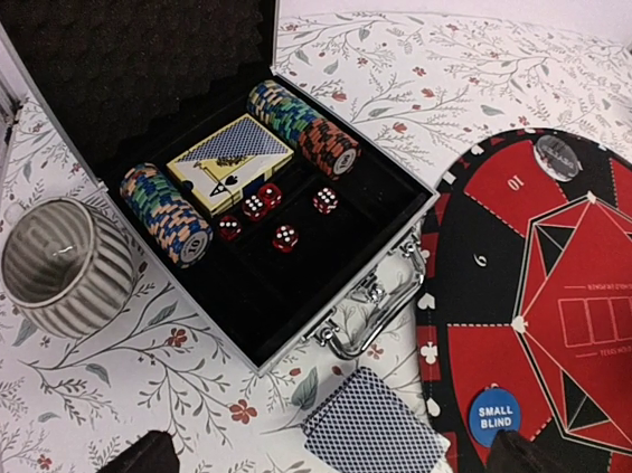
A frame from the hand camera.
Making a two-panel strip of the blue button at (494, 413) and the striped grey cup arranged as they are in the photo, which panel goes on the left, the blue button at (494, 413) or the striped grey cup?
the striped grey cup
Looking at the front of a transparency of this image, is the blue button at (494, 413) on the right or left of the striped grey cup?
right
